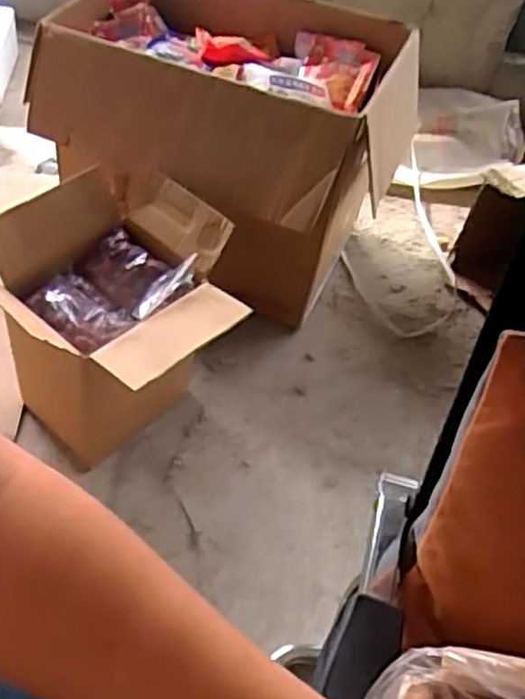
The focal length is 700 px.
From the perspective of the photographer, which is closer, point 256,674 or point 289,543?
point 256,674

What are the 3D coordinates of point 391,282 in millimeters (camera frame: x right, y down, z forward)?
(308, -163, 1711)

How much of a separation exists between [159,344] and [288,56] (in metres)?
0.76

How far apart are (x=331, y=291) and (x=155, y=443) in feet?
1.97

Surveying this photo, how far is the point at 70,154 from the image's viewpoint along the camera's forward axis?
4.229 feet

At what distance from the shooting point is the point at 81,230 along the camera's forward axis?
3.864 ft

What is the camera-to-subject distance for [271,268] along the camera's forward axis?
1379 mm

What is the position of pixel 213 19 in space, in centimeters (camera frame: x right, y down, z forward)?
(-10.5, -71.0, 148.2)

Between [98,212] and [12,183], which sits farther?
[12,183]

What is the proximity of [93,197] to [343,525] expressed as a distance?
0.71 m

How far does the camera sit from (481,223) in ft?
5.41

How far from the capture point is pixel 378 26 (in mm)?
1378

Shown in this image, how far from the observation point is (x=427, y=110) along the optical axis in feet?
6.77

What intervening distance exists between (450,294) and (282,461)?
2.108ft

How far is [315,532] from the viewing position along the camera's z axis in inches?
48.12

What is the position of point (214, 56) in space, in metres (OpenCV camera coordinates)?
(-0.099, -0.601, 1.418)

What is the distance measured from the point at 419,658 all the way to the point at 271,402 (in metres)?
1.01

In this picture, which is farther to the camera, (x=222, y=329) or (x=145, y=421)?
(x=145, y=421)

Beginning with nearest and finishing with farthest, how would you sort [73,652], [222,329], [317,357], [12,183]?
[73,652], [222,329], [317,357], [12,183]

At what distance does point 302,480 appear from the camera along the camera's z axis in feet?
4.17

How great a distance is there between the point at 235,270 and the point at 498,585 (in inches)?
40.41

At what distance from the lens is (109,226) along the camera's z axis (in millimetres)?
1172

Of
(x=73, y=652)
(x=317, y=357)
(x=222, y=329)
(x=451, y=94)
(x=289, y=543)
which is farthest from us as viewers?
(x=451, y=94)
